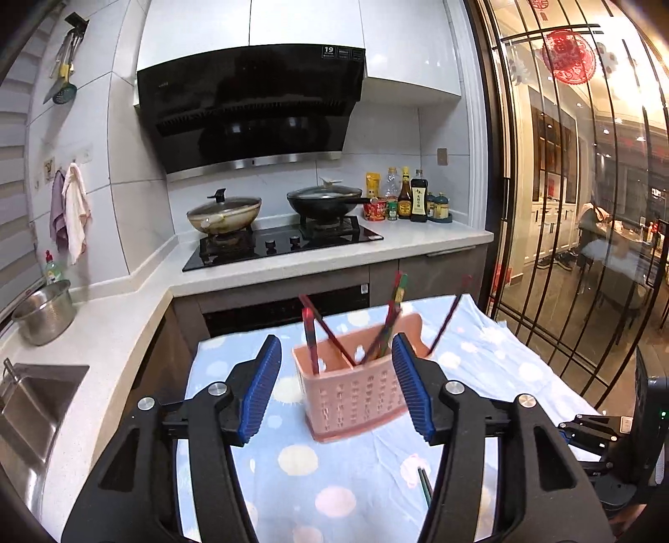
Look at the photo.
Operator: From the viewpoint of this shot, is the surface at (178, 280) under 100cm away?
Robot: yes
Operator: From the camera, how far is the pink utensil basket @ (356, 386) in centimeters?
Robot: approximately 27.7cm
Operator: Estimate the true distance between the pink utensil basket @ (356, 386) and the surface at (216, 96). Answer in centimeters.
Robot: approximately 100.4cm
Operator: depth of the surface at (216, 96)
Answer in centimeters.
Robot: approximately 71.4cm
